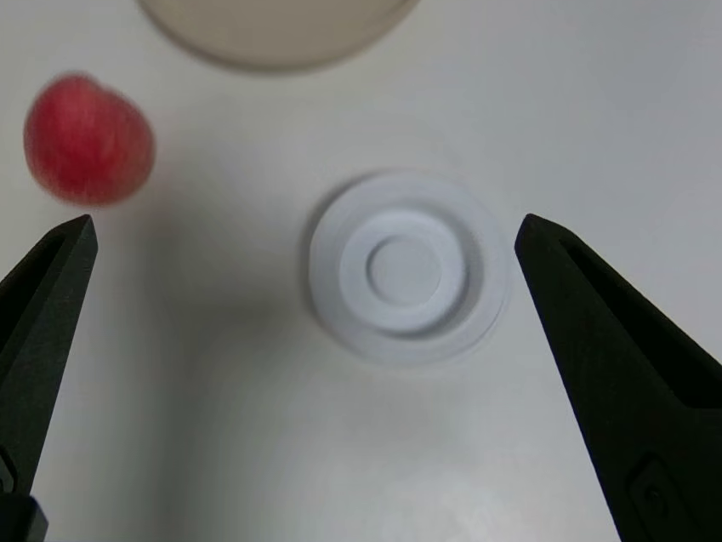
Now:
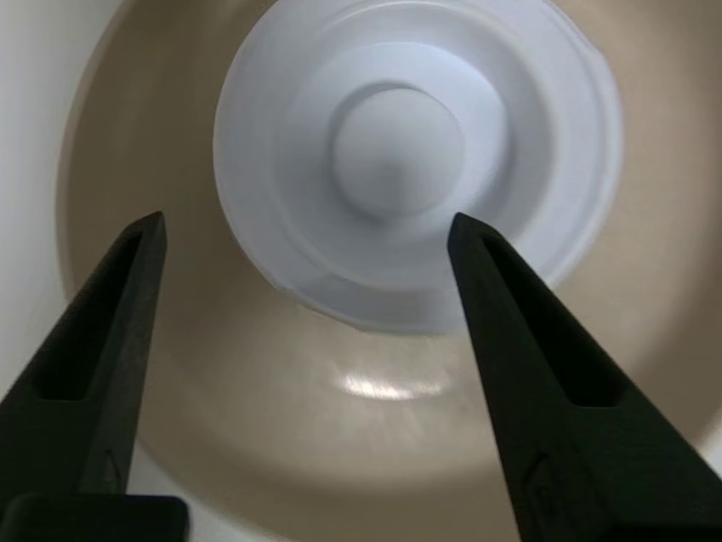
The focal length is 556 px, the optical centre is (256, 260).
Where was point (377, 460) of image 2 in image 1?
[303, 35]
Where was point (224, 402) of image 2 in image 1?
[210, 23]
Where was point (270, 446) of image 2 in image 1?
[239, 38]
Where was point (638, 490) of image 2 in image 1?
on the gripper
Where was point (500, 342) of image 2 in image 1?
on the gripper
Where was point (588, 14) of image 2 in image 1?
out of view
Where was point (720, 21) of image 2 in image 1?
out of view
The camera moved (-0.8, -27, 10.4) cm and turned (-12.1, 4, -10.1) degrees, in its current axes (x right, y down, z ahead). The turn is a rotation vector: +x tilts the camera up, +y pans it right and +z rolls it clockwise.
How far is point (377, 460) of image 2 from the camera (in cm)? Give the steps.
In image 1: (303, 35)
Lens distortion: small
Corrected for the turn = (303, 35) rotated by (12.1, -4, 10.1) degrees = (321, -104)
Parallax in y = -104 − 460 = -564 px
Pixels from centre = -104 − 260 = -364 px
Depth = (focal length × move down − pixels from centre × move ahead) ÷ parallax = (556 × (-27) − (-364) × 10.4) ÷ (-564) = (-15012 − (-3785.6)) ÷ (-564) = -11226.4 ÷ (-564) = 19.9 cm
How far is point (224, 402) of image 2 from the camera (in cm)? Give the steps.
In image 1: (210, 23)
Lens distortion: small
Corrected for the turn = (210, 23) rotated by (12.1, -4, 10.1) degrees = (222, -143)
Parallax in y = -143 − 402 = -545 px
Pixels from centre = -143 − 260 = -403 px
Depth = (focal length × move down − pixels from centre × move ahead) ÷ parallax = (556 × (-27) − (-403) × 10.4) ÷ (-545) = (-15012 − (-4191.2)) ÷ (-545) = -10820.8 ÷ (-545) = 19.9 cm
